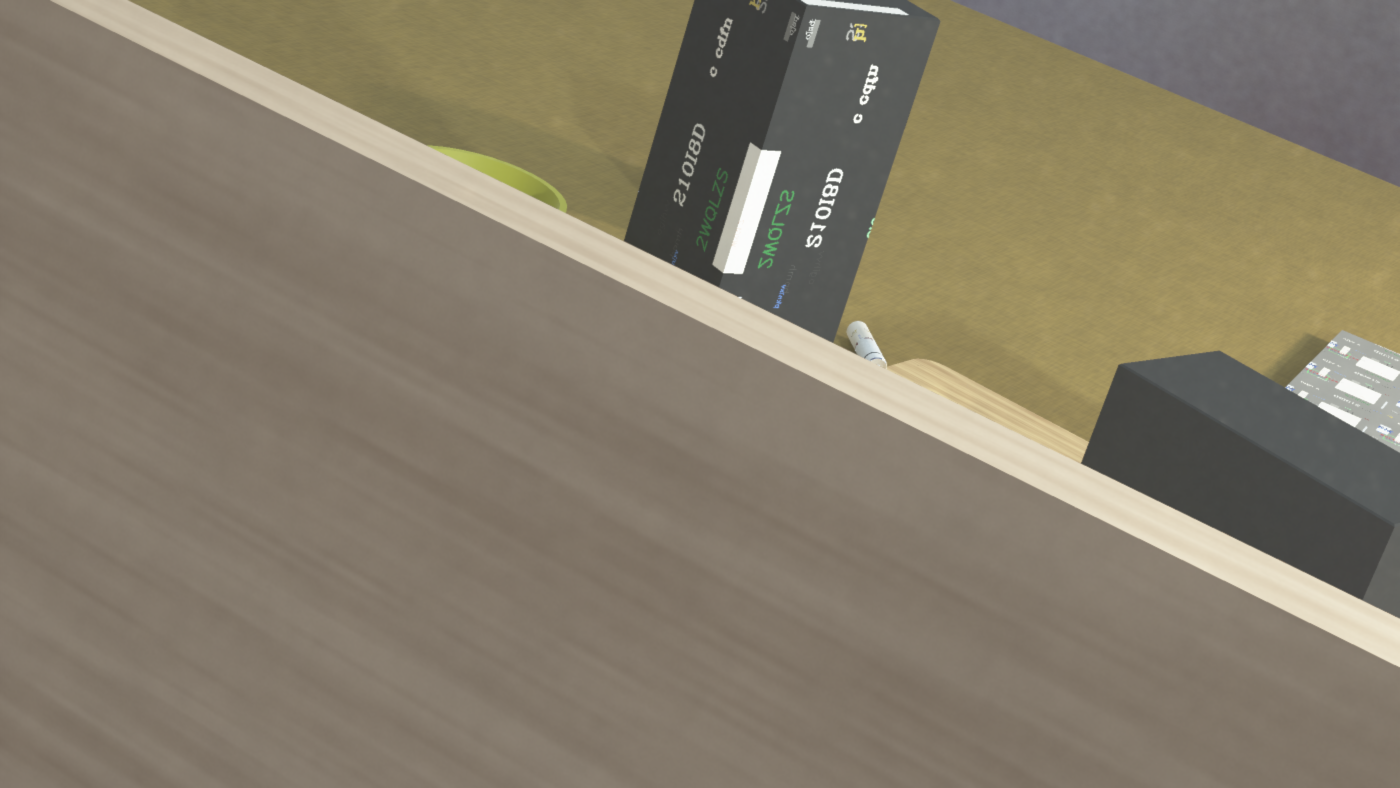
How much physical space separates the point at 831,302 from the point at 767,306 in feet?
0.109

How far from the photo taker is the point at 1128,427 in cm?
101.5

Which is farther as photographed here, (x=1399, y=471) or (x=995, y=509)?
(x=1399, y=471)

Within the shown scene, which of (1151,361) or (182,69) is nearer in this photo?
(182,69)

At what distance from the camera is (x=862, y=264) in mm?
1342

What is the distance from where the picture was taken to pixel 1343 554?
0.952 m

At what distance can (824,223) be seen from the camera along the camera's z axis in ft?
3.263

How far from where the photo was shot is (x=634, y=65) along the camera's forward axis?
1.572 m

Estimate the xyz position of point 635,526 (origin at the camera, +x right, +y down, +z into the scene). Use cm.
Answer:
(-1.3, 2.6, 48.6)

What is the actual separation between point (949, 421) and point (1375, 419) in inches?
36.00

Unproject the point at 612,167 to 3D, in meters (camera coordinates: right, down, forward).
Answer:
(-0.048, -0.124, 1.371)

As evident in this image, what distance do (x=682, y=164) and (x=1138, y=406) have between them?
209mm

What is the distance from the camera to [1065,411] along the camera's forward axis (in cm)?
122.5

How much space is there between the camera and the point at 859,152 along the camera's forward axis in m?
0.987

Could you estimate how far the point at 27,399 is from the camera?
56.0 cm

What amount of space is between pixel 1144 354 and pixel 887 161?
0.386m

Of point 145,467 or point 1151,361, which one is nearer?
point 145,467
